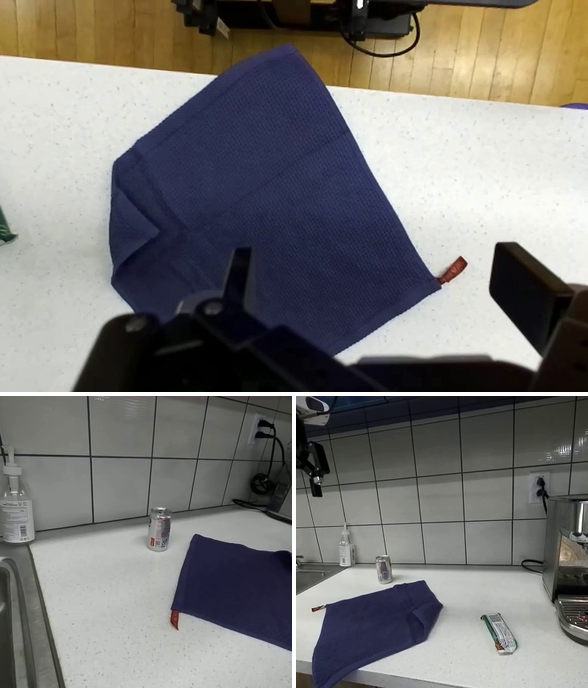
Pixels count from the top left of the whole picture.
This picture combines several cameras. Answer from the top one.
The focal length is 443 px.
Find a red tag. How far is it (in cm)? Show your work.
Position in the image: (453, 270)
Endpoints: (439, 283), (464, 260)
Size in the image = sqrt((464 - 439)**2 + (283 - 260)**2) = 34 px
Real size ~ 3.9 cm
Distance from the camera = focal length * real size / size in the image = 443 * 3.9 / 34 = 50.8 cm
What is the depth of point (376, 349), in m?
0.550
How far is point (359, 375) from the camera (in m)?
0.081
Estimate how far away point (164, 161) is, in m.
0.498
